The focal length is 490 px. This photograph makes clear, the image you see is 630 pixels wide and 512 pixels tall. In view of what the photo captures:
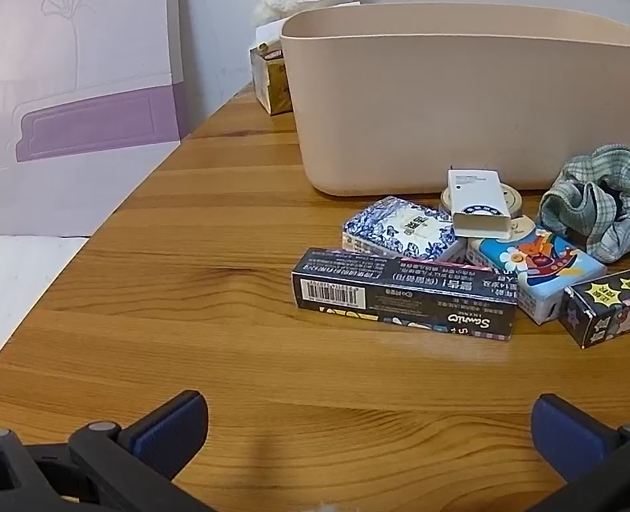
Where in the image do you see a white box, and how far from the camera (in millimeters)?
(479,201), 258 millimeters

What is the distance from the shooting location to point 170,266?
1.006ft

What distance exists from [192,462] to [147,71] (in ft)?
2.23

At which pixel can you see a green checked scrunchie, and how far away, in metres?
[605, 201], 0.251 metres

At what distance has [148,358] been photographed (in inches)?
9.45

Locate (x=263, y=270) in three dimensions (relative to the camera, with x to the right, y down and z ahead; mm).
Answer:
(-31, 8, 291)

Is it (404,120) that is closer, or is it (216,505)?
(216,505)

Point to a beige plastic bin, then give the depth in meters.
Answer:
(476, 92), 0.278 meters

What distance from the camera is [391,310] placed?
23.8 cm

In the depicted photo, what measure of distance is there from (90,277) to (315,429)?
0.20 metres

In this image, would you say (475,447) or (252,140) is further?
(252,140)

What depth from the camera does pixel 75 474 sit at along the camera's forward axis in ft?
0.28

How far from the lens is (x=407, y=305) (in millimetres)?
233

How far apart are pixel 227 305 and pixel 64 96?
0.69m

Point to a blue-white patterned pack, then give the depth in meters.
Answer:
[404, 231], 0.269 meters

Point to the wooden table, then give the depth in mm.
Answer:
(239, 376), 224 mm

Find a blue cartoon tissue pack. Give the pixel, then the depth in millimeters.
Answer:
[542,267], 230 millimeters

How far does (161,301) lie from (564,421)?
0.23m

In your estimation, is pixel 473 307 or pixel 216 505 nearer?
pixel 216 505

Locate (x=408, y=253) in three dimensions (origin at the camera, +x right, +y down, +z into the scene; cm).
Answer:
(4.9, -0.1, 25.6)

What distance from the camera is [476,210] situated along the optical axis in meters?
0.25

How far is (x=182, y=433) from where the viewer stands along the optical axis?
12.4cm

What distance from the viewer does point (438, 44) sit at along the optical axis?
26.1 cm
